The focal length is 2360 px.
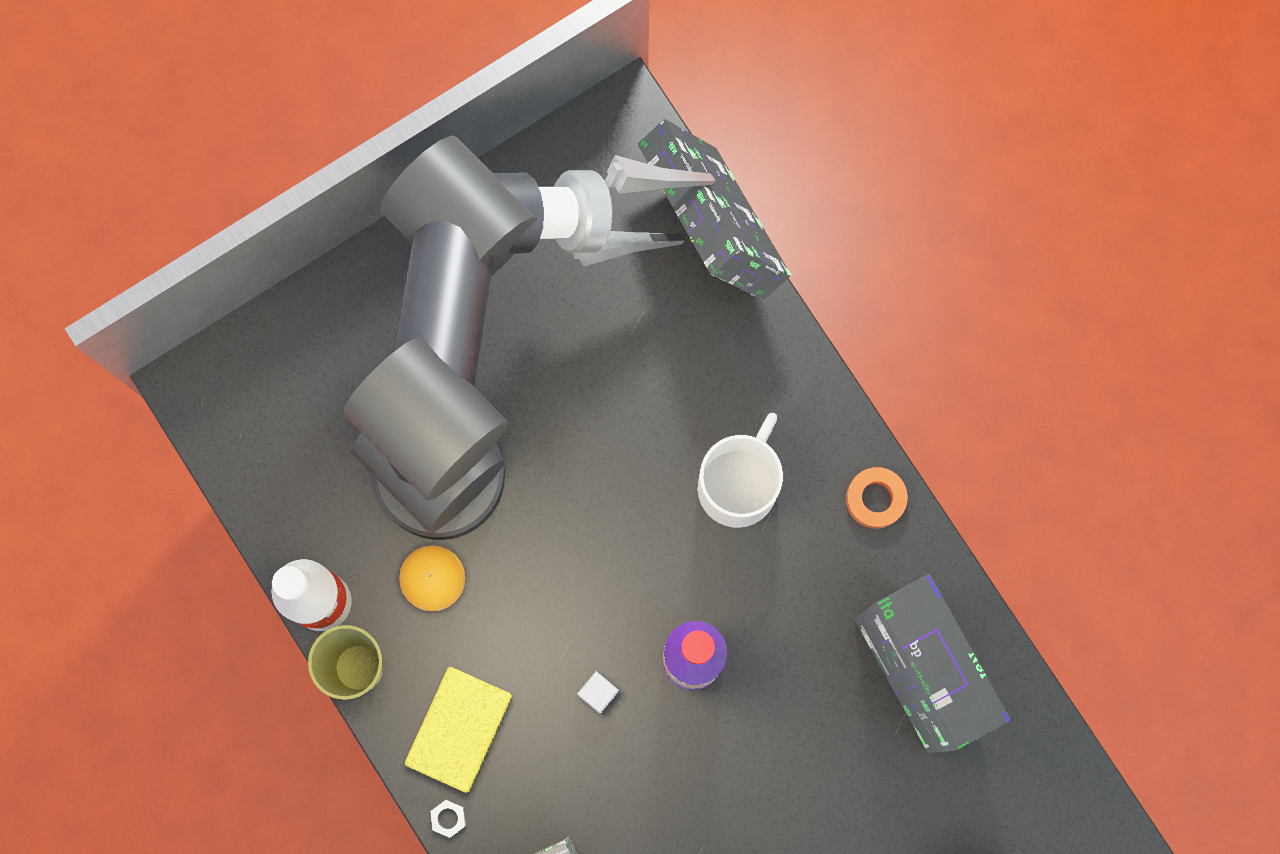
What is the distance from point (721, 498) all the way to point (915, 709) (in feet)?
0.971

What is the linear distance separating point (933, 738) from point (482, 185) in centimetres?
68.2

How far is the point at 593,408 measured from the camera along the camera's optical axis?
7.956 ft

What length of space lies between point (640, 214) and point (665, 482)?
282 mm

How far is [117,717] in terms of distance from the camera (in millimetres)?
3227

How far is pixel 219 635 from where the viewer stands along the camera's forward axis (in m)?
3.244

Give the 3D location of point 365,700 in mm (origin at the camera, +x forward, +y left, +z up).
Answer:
(2380, 277, -276)

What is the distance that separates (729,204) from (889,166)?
3.446ft

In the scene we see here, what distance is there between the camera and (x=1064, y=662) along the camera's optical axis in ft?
10.631

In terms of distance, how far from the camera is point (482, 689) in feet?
7.730

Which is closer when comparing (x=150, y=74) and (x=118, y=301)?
(x=118, y=301)

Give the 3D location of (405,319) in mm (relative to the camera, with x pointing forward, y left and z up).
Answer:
(2127, 211, 97)

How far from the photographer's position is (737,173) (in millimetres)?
3342

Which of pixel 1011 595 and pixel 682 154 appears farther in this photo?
pixel 1011 595

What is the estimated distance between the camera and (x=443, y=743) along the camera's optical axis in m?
2.348

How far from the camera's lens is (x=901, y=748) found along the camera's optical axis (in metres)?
2.374

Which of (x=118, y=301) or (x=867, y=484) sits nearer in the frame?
(x=118, y=301)
